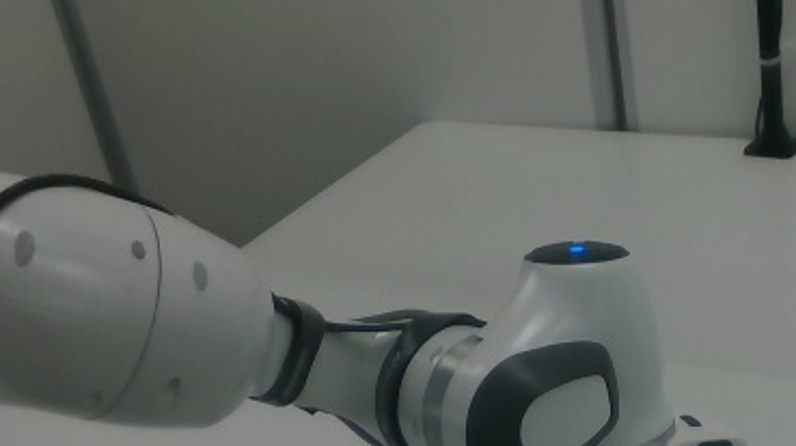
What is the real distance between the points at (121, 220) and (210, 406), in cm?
9.9
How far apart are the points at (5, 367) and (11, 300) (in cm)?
3.2
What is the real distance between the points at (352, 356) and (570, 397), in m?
0.149
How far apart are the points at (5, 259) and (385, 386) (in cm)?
29.6
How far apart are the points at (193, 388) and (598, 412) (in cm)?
26.9
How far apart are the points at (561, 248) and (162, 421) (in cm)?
29.2
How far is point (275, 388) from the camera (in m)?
0.797
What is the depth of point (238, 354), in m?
0.644
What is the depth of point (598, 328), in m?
0.823
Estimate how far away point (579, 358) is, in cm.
80.3
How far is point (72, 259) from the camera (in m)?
0.588
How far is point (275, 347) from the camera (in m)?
0.786
